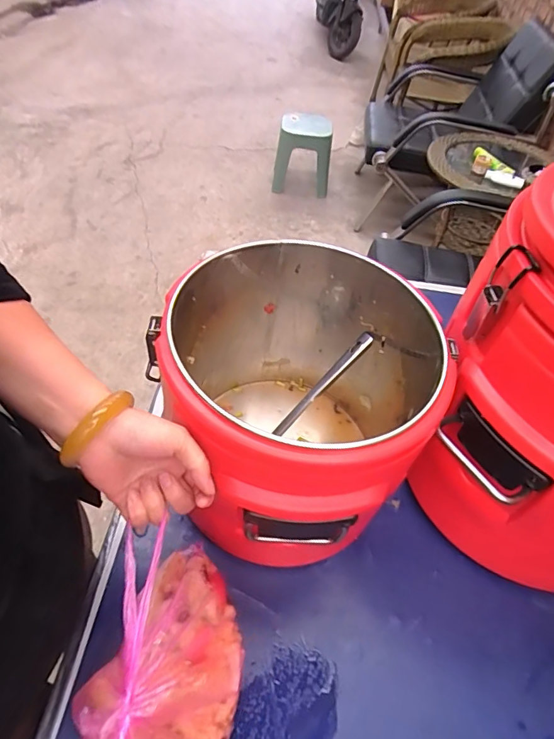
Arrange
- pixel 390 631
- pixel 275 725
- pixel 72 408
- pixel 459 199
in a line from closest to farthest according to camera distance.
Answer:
pixel 72 408 → pixel 275 725 → pixel 390 631 → pixel 459 199

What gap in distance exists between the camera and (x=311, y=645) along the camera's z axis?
0.528 meters

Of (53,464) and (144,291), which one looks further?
(144,291)

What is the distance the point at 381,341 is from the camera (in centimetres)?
57.8

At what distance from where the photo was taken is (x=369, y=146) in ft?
6.999

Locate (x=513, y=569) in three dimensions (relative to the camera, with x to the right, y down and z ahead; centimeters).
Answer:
(28.6, 24.3, 55.3)

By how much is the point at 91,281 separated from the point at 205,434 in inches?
69.88

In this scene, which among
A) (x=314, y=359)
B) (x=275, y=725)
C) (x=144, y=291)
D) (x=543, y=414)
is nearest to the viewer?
(x=543, y=414)

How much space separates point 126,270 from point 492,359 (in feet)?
6.024

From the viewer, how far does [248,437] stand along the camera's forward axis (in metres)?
0.369

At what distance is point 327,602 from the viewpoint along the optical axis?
0.561 m

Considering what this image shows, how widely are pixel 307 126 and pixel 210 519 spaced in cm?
241.6

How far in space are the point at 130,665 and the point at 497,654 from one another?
1.395 feet

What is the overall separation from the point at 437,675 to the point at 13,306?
0.587 m

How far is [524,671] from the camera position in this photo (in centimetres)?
52.6

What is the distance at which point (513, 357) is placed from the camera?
1.414ft

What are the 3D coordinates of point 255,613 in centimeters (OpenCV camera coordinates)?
(-2.6, 29.1, 54.5)

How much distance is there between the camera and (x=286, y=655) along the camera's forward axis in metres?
0.518

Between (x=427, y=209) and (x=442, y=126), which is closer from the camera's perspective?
(x=427, y=209)

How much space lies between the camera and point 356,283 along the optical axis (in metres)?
0.553

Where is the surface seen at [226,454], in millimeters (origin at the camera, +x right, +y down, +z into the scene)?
(-43, 71, 384)

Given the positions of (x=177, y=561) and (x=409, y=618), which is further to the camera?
(x=409, y=618)

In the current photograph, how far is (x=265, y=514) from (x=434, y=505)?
296 millimetres
